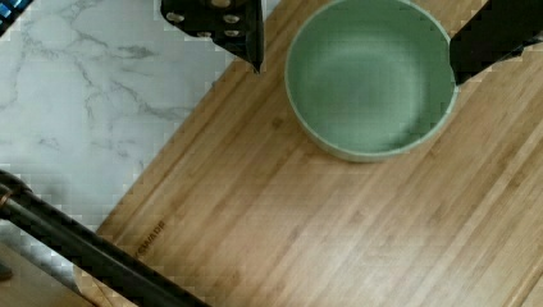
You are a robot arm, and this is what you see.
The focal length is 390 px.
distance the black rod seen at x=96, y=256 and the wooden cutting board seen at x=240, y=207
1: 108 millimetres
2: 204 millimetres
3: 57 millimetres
1
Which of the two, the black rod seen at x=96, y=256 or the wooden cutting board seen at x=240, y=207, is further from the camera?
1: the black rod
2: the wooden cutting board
2
